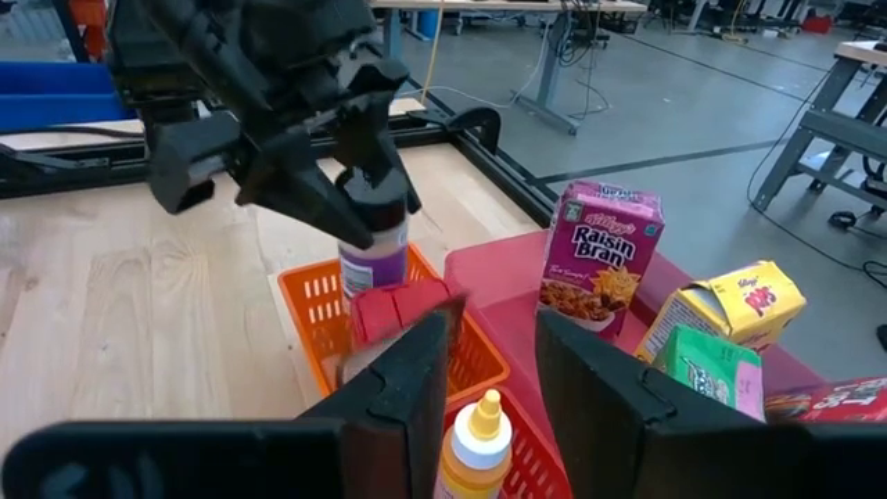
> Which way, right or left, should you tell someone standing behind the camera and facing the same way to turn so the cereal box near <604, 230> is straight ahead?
Right
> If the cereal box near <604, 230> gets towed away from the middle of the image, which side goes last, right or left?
Left
